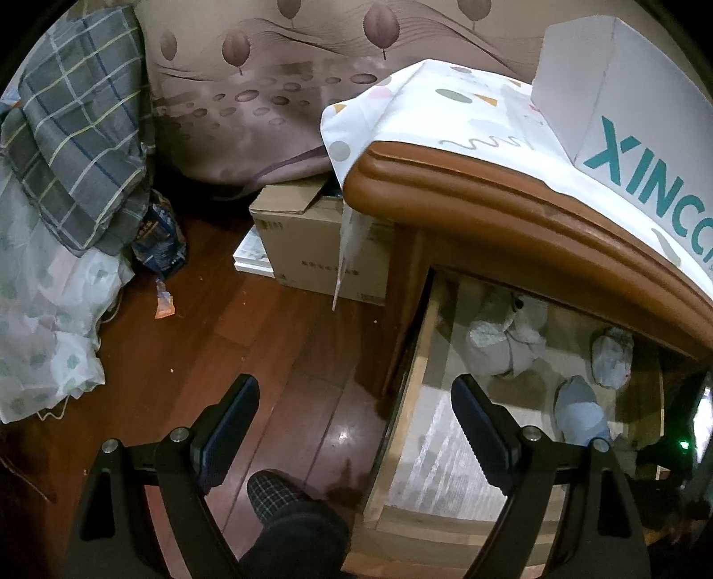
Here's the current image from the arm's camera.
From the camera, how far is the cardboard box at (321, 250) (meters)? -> ~0.511m
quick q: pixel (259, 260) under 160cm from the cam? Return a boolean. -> True
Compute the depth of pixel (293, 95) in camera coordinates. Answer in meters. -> ~0.401m
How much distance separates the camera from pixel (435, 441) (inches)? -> ~9.4in
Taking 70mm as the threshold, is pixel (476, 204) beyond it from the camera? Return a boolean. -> True
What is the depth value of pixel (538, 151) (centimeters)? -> ~11.5cm
